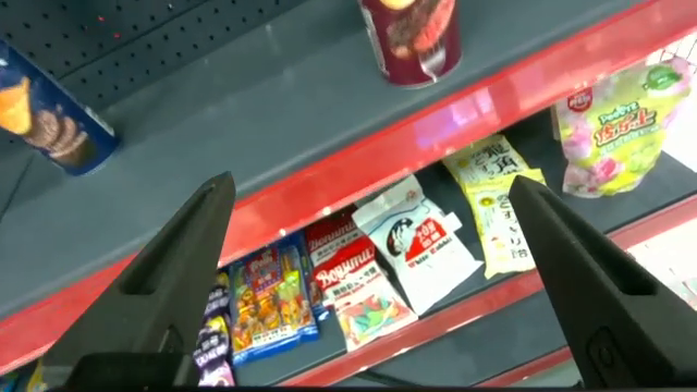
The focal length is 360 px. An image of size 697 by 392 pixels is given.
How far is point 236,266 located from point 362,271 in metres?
0.27

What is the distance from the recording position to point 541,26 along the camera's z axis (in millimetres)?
264

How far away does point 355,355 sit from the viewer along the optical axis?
0.59 meters

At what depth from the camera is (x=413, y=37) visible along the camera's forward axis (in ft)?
0.80

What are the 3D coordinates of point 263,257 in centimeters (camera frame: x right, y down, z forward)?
(-16.8, 10.5, 71.6)

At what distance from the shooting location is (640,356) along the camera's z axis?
0.07 metres

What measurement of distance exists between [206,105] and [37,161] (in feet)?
0.86

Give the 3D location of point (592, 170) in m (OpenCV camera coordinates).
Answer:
(0.385, -0.054, 0.565)

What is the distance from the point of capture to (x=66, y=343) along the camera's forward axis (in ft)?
0.22

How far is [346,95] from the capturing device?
301mm

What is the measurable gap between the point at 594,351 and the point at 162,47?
539 mm

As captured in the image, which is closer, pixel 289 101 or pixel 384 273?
pixel 289 101

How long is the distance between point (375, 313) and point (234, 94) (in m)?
0.40

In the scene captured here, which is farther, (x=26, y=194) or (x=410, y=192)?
(x=410, y=192)

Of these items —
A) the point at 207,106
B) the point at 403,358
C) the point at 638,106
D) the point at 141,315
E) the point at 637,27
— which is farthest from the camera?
the point at 403,358

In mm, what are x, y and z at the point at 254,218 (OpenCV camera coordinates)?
(-70, 10, 271)

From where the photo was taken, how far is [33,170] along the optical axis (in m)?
0.45

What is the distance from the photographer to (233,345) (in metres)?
0.64

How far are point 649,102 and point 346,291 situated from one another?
0.53 metres

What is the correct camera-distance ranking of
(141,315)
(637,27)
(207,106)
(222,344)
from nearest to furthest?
(141,315) → (637,27) → (207,106) → (222,344)

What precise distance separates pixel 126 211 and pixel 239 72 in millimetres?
197

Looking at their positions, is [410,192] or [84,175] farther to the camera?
[410,192]

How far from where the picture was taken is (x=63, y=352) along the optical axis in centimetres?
6.6
